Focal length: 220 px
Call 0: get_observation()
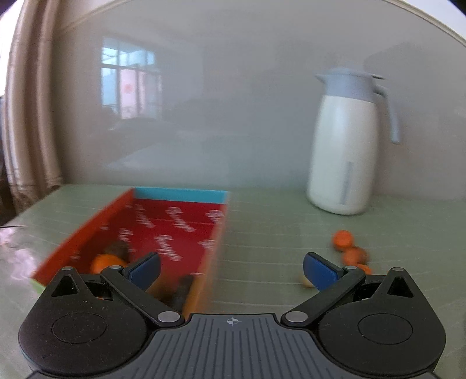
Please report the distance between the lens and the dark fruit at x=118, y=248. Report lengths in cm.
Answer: about 23.6 cm
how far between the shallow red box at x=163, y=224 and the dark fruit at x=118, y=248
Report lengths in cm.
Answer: about 10.7 cm
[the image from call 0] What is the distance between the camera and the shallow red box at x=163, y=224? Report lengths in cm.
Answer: about 33.8 cm
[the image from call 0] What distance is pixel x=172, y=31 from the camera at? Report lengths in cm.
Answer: about 38.2 cm
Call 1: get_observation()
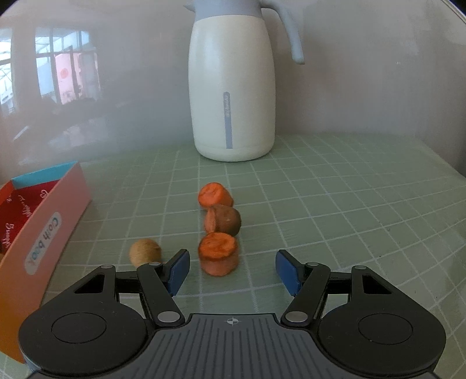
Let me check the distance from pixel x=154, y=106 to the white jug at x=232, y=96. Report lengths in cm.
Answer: about 19.1 cm
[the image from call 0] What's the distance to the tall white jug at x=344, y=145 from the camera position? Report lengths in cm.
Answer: about 32.2 cm
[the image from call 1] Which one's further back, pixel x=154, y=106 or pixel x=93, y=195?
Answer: pixel x=154, y=106
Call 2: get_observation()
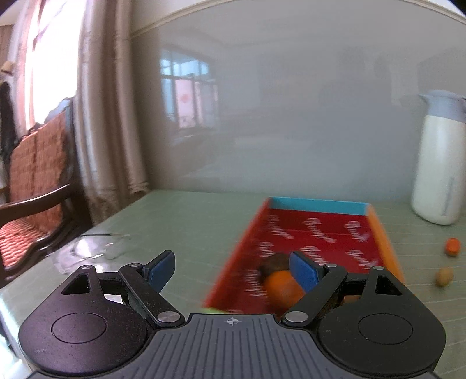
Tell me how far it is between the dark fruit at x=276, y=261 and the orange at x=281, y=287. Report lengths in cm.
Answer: about 5.2 cm
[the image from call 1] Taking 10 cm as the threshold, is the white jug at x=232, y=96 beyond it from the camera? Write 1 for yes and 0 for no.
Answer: 1
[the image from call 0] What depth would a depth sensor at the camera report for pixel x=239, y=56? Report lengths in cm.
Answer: about 39.4 cm
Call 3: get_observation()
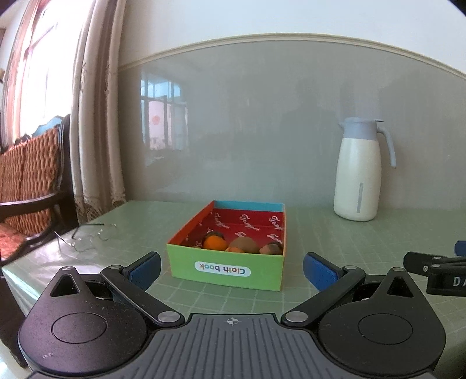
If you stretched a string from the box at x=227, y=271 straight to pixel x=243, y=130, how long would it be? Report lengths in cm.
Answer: about 47.2 cm
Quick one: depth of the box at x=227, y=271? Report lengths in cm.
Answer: about 28.2 cm
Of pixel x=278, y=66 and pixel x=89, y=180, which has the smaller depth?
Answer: pixel x=278, y=66
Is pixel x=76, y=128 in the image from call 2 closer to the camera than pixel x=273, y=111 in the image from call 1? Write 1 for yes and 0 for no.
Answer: 0
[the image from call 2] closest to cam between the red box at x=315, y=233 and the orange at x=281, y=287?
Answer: the orange
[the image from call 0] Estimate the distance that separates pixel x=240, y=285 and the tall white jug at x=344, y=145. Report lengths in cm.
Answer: about 27.3 cm
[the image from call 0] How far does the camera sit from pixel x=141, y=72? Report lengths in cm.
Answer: about 43.1 cm
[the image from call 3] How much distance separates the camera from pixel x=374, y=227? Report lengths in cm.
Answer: about 45.4 cm
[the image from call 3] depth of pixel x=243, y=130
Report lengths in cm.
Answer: about 63.7 cm
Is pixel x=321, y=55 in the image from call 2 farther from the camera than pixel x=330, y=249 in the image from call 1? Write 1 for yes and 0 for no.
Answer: 1
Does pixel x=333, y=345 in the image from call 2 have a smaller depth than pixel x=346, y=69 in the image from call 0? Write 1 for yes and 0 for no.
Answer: 1
